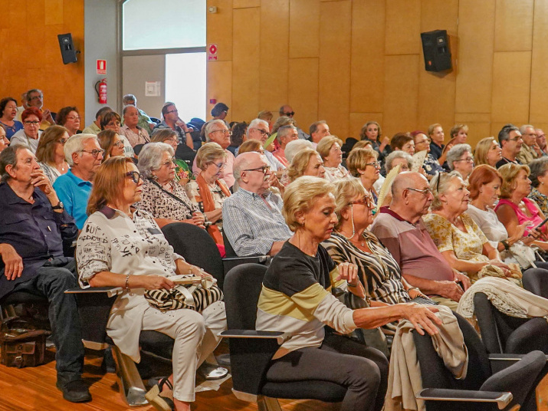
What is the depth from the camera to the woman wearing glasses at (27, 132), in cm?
605.1
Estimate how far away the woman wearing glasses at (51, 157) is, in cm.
442.2
